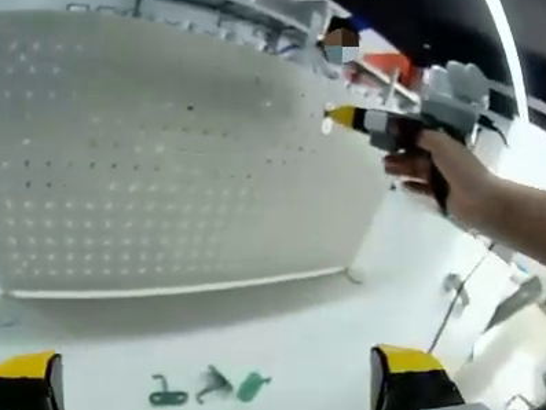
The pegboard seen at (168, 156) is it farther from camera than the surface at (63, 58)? yes
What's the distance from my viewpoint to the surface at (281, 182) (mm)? 441
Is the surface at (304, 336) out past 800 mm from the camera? no
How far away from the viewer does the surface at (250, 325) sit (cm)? 42
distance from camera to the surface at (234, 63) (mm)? 316
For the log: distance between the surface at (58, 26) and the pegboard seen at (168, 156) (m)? 0.20
